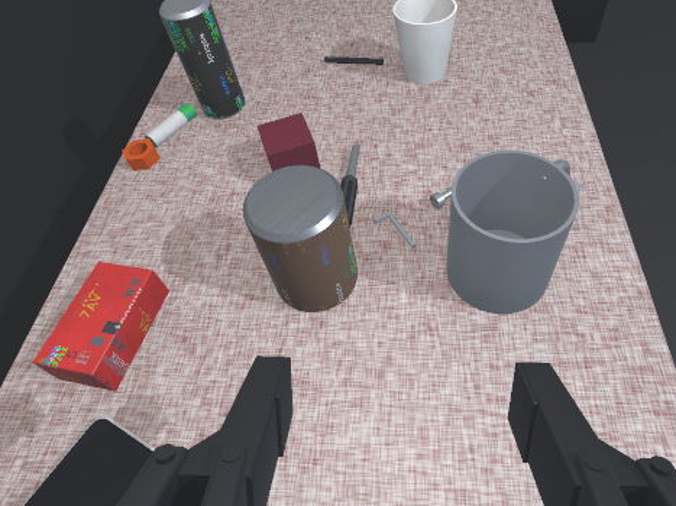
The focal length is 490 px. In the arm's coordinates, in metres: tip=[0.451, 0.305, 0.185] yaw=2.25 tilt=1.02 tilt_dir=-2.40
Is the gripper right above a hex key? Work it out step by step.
Hex key: at (398, 227)
Spot straight below the gripper: (412, 501)
Offset right in the picture ≈ -0.006 m
Offset up in the picture ≈ 0.228 m
Picture right, in the arm's axes = (cos(yaw), sin(yaw)) = (cos(2.25), sin(2.25)) = (-0.628, 0.778)
Picture up, in the arm's axes = (-sin(yaw), cos(yaw)) = (-0.778, -0.628)
Move = offset right × picture right + offset up × picture up = -0.006 × (-0.628, 0.778) + 0.228 × (-0.778, -0.628) = (-0.174, -0.148) m
New position = tip + move = (0.451, 0.305) + (-0.174, -0.148) = (0.277, 0.157) m
Length of the move = √((-0.174)² + (-0.148)²) = 0.228 m
Lined up (within 0.02 m)? 0.228 ≥ 0.02, so no
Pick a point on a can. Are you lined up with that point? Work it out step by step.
Can: at (303, 236)
Spot straight below the gripper: (412, 501)
Offset right in the picture ≈ -0.069 m
Offset up in the picture ≈ 0.144 m
Picture right, in the arm's axes = (cos(yaw), sin(yaw)) = (cos(2.25), sin(2.25)) = (-0.628, 0.778)
Picture up, in the arm's axes = (-sin(yaw), cos(yaw)) = (-0.778, -0.628)
Move = offset right × picture right + offset up × picture up = -0.069 × (-0.628, 0.778) + 0.144 × (-0.778, -0.628) = (-0.069, -0.144) m
New position = tip + move = (0.451, 0.305) + (-0.069, -0.144) = (0.382, 0.161) m
Length of the move = √((-0.069)² + (-0.144)²) = 0.160 m
Lined up (within 0.02 m)? 0.160 ≥ 0.02, so no
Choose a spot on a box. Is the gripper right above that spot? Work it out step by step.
Box: at (103, 326)
Spot straight below the gripper: (412, 501)
Offset right in the picture ≈ -0.240 m
Offset up in the picture ≈ 0.115 m
Picture right, in the arm's axes = (cos(yaw), sin(yaw)) = (cos(2.25), sin(2.25)) = (-0.628, 0.778)
Picture up, in the arm's axes = (-sin(yaw), cos(yaw)) = (-0.778, -0.628)
Move = offset right × picture right + offset up × picture up = -0.240 × (-0.628, 0.778) + 0.115 × (-0.778, -0.628) = (0.061, -0.259) m
New position = tip + move = (0.451, 0.305) + (0.061, -0.259) = (0.512, 0.046) m
Length of the move = √(0.061² + (-0.259)²) = 0.266 m
Lined up (within 0.02 m)? 0.266 ≥ 0.02, so no
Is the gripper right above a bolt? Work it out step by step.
Bolt: at (440, 198)
Spot straight below the gripper: (412, 501)
Offset right in the picture ≈ 0.034 m
Offset up in the picture ≈ 0.254 m
Picture right, in the arm's axes = (cos(yaw), sin(yaw)) = (cos(2.25), sin(2.25)) = (-0.628, 0.778)
Picture up, in the arm's axes = (-sin(yaw), cos(yaw)) = (-0.778, -0.628)
Move = offset right × picture right + offset up × picture up = 0.034 × (-0.628, 0.778) + 0.254 × (-0.778, -0.628) = (-0.219, -0.133) m
New position = tip + move = (0.451, 0.305) + (-0.219, -0.133) = (0.232, 0.172) m
Length of the move = √((-0.219)² + (-0.133)²) = 0.256 m
Lined up (within 0.02 m)? 0.256 ≥ 0.02, so no
